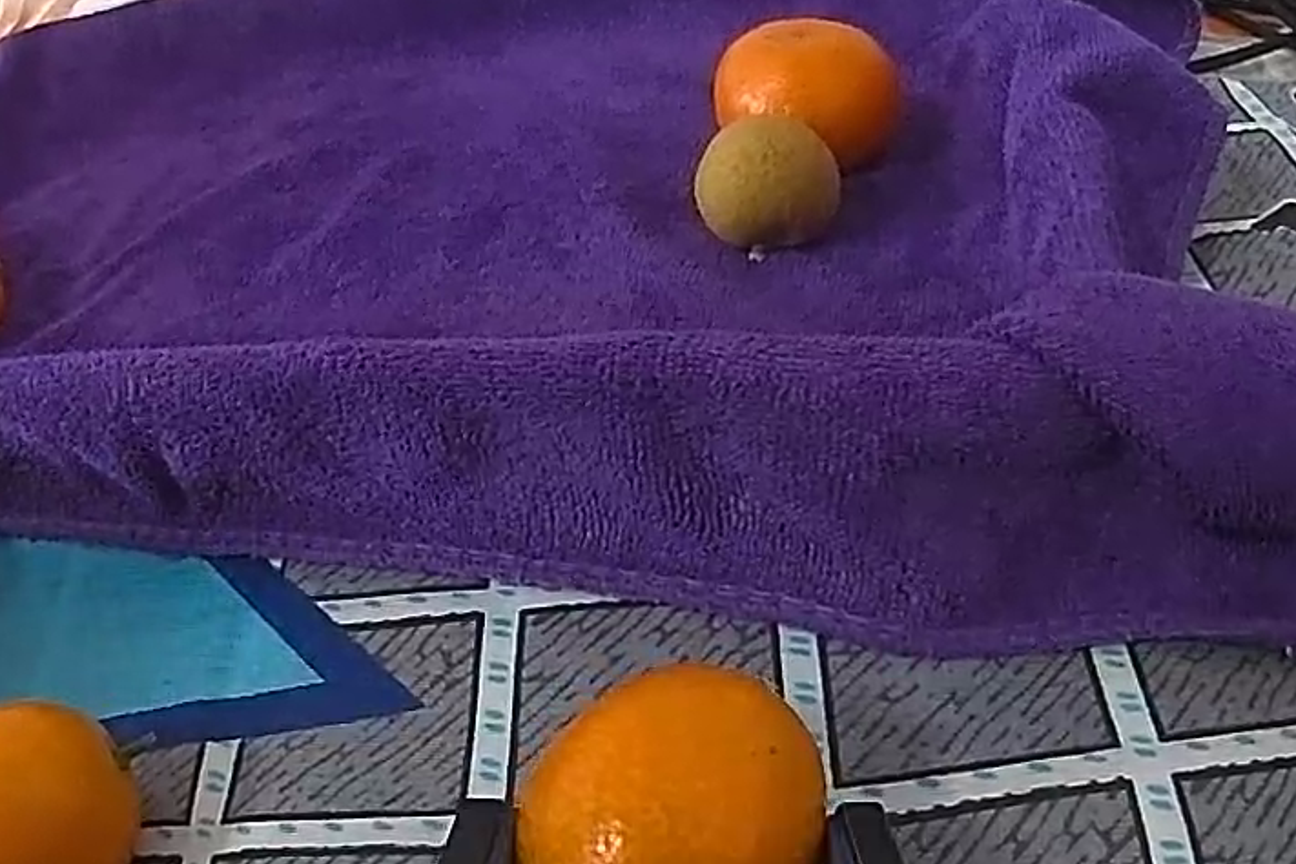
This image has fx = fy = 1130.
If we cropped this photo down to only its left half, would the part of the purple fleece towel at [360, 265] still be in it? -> yes
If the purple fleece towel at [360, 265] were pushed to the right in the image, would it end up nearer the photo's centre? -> yes
